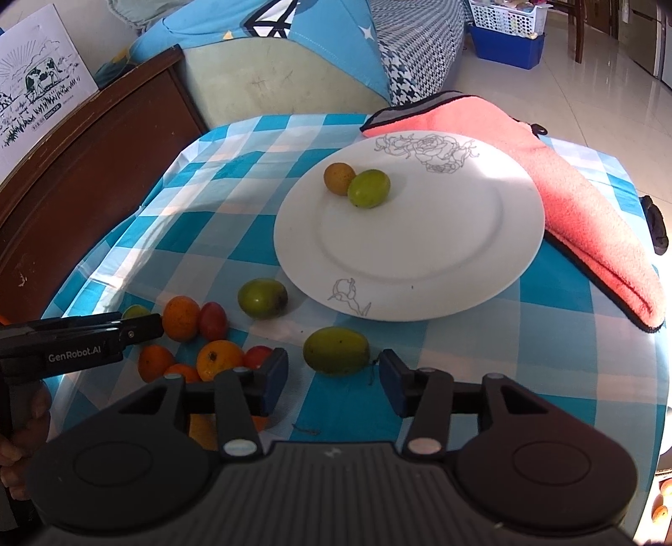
To push the orange fruit located at (220,355) off the farther of the photo's left and right edges, which side of it do I poke, left or right?
Left.
Which direction, left or right, must x grow across the image so that the green fruit located at (334,351) gets a larger x than the orange fruit located at (220,355)?
Right.
Turn this picture through a half turn: is the pink towel located at (584,226) then on the left or right of it?
Left.
